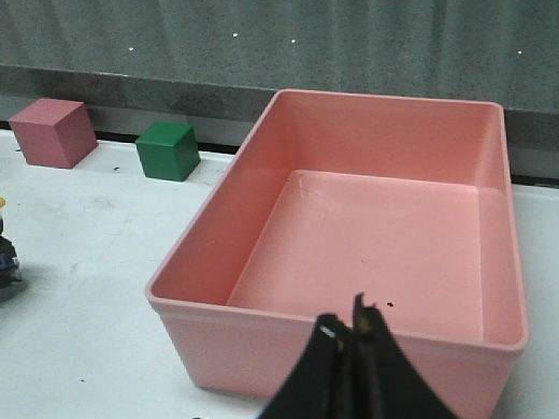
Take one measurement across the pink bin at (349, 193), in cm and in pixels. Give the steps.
True size: about 23.6 cm
Edges: (192, 222), (520, 271)
Apparent size = sqrt((520 - 192)^2 + (271 - 222)^2) = 332 px
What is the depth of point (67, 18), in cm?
75.0
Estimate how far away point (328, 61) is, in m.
0.64
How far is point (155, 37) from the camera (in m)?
0.70
